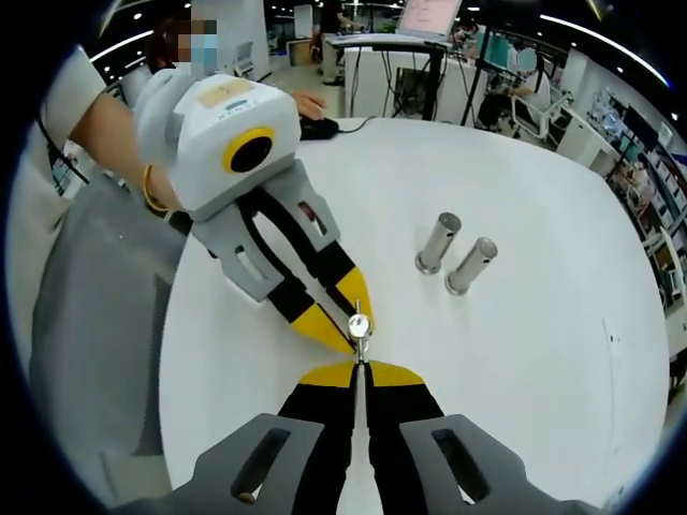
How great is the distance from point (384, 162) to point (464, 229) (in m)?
0.145

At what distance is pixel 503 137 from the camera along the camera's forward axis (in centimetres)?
38.6

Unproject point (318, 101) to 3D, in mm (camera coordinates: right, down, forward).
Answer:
(-62, -278, 319)

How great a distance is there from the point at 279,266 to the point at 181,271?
17.0cm

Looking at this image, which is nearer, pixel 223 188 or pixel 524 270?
pixel 223 188

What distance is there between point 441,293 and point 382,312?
0.195ft

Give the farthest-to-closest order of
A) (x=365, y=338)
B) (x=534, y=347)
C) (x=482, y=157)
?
(x=482, y=157) > (x=534, y=347) > (x=365, y=338)

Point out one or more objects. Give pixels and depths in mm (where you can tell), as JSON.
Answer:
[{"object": "short metal pin", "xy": [361, 323], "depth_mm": 129}, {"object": "thin cotter pin", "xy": [361, 350]}]

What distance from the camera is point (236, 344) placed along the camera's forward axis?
172 mm

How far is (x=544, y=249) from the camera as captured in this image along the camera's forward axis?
0.228 metres

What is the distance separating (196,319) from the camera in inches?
7.12

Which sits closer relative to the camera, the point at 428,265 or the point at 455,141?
the point at 428,265

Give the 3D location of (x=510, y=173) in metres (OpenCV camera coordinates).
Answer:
(0.276, -0.157, 0.310)

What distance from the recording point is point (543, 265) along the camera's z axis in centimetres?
21.5

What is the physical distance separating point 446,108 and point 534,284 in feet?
6.289

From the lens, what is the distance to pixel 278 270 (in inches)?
5.05

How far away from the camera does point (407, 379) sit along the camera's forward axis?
83 mm

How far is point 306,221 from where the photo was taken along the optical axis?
5.50 inches
